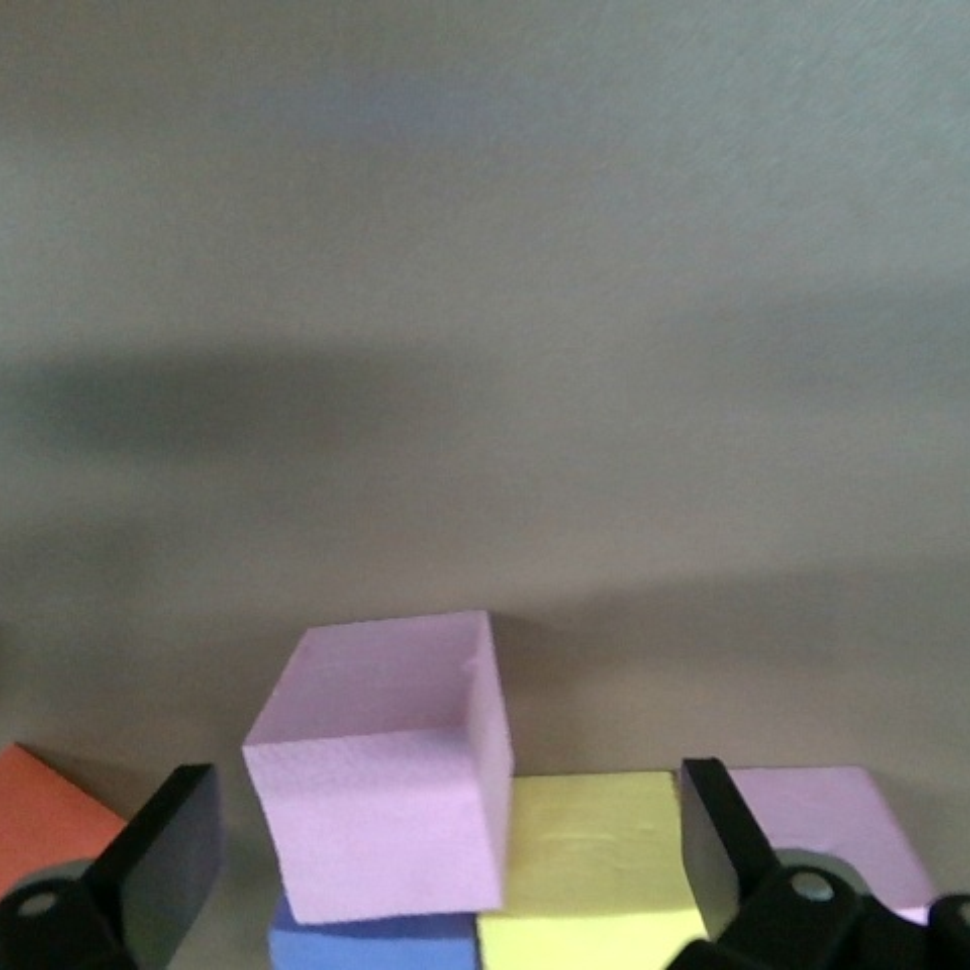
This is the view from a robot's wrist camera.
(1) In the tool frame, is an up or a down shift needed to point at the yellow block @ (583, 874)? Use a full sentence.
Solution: To aim directly at the yellow block @ (583, 874), the end effector must shift, in its own frame, down.
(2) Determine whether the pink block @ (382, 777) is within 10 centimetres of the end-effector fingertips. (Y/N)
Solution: Y.
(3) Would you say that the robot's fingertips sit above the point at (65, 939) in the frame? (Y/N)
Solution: Y.
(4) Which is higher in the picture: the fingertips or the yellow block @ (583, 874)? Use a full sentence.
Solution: In the picture, the fingertips appear higher than the yellow block @ (583, 874).
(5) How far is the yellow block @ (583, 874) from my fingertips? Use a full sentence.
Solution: From the end effector fingertips to the yellow block @ (583, 874) it is 9.2 centimetres.
